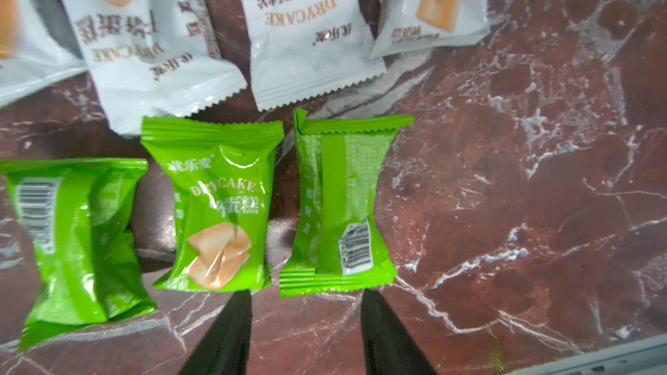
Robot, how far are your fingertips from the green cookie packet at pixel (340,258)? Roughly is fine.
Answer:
It measures 3 cm.
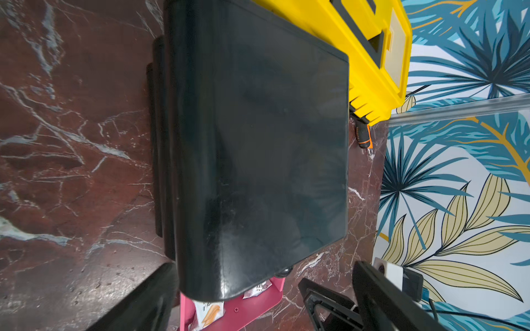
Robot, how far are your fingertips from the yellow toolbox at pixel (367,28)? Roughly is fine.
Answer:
It measures 31 cm.
